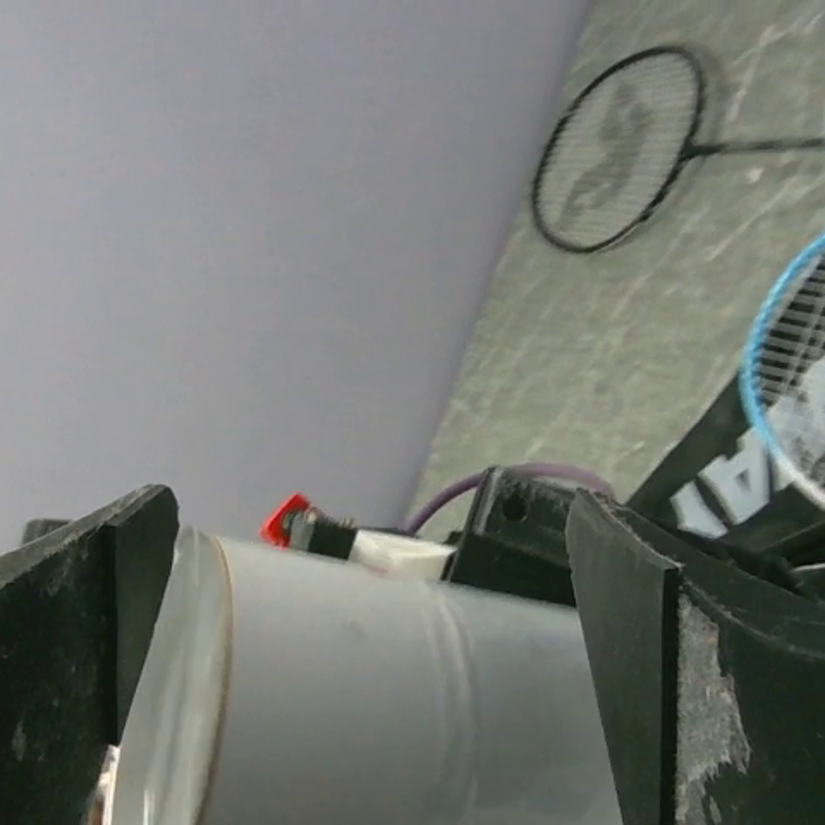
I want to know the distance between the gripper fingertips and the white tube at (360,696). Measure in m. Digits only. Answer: 0.039
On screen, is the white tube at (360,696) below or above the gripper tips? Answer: below
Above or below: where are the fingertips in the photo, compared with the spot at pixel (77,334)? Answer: below
